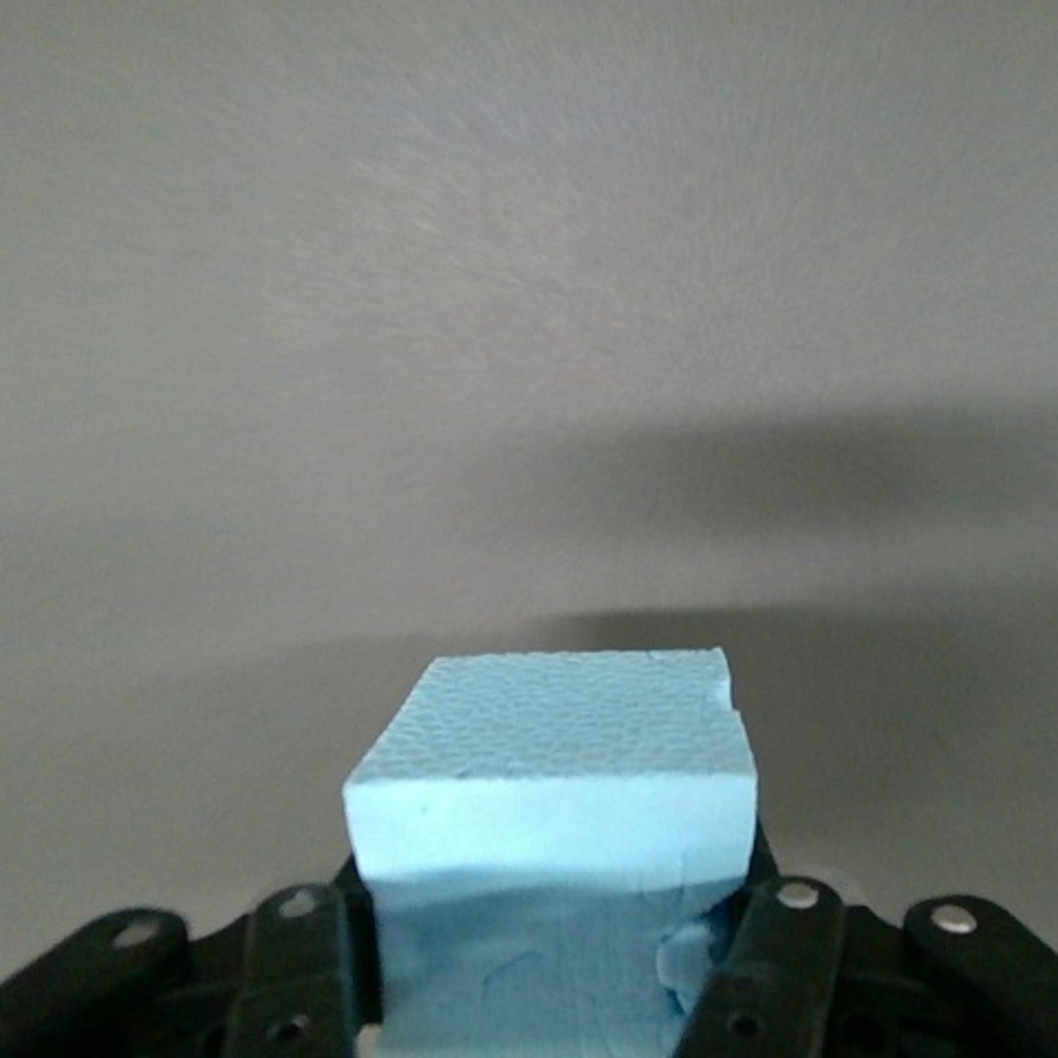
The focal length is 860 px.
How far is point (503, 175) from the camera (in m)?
0.197
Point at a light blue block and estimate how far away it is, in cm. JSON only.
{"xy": [556, 805], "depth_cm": 11.7}
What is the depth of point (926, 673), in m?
0.217
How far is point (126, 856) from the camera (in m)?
0.237
